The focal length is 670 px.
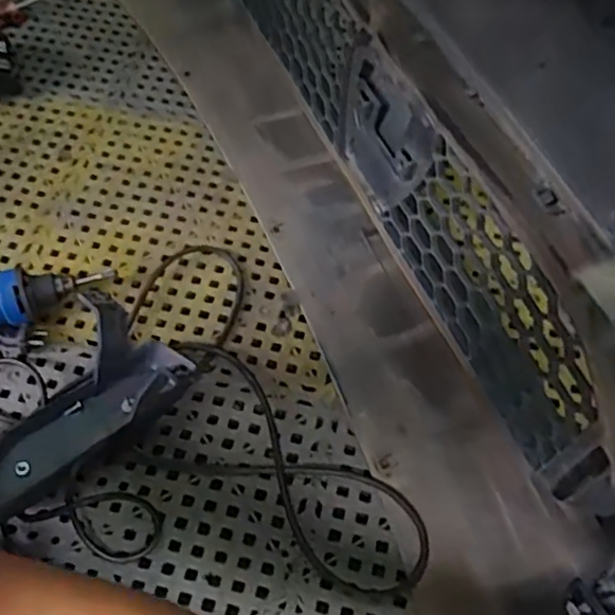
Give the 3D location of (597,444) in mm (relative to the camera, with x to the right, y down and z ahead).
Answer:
(235, 112, 561)

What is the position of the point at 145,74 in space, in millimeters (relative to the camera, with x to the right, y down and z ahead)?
(-237, -338, 968)

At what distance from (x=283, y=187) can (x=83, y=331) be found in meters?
0.31

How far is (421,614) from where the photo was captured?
59.7 cm

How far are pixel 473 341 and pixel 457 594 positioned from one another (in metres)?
0.24

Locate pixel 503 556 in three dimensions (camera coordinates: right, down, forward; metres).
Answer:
(0.182, 0.233, 0.631)

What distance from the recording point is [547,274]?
57.7cm

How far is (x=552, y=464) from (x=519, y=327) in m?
0.12

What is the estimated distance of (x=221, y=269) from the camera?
789 millimetres

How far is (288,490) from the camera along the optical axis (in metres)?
0.65

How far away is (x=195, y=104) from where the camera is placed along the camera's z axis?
0.94 meters

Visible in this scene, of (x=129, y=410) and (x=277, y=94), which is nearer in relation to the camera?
(x=129, y=410)

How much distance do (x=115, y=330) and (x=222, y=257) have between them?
0.19 m

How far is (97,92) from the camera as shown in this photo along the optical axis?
0.94 meters

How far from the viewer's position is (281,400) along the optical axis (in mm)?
710

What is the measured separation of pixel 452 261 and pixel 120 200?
16.52 inches

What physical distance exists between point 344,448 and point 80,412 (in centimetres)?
27.2

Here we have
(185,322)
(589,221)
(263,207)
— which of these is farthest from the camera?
(263,207)

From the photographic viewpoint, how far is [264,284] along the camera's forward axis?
78.6 centimetres

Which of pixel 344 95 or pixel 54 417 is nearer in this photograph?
pixel 54 417

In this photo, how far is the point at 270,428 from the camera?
0.69 meters

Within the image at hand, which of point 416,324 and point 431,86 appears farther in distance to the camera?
point 416,324

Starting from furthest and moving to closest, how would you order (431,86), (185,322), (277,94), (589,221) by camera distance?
(277,94), (185,322), (431,86), (589,221)
